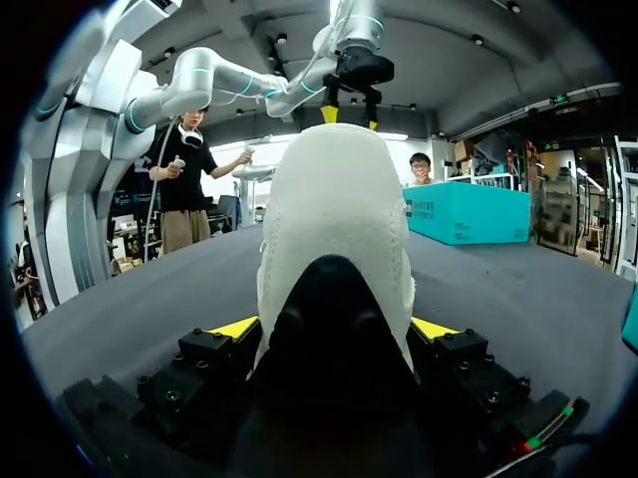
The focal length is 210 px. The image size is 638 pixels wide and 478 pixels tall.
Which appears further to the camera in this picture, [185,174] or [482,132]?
[482,132]

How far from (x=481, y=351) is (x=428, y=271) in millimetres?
214

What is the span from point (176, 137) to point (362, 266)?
1.445m

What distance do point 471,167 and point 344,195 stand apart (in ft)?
14.630

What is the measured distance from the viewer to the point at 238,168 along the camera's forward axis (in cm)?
180.1

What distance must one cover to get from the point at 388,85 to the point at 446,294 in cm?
475.1

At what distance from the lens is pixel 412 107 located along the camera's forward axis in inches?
161.59

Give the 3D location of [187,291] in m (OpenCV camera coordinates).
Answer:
(-0.174, 0.055, 0.201)

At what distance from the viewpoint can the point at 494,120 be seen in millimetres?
2648

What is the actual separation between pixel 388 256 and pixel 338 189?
0.032m

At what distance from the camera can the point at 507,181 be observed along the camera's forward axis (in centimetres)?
233.9

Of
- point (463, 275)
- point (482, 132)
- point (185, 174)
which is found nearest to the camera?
point (463, 275)

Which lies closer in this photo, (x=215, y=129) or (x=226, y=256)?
(x=226, y=256)

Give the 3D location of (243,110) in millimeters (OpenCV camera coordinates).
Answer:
(-2306, -3433, 4145)

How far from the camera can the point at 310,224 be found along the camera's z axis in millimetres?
77

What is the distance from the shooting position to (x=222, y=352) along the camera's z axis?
64 millimetres

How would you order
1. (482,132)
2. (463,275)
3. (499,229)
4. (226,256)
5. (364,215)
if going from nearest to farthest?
(364,215), (463,275), (226,256), (499,229), (482,132)

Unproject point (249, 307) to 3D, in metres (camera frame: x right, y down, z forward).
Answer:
(-0.078, 0.058, 0.177)

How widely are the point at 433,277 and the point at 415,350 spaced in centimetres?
17.7

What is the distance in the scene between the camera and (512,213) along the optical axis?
38.8 cm

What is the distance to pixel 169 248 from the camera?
3.360ft

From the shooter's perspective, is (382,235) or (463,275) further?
(463,275)

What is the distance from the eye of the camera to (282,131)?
4.488 m
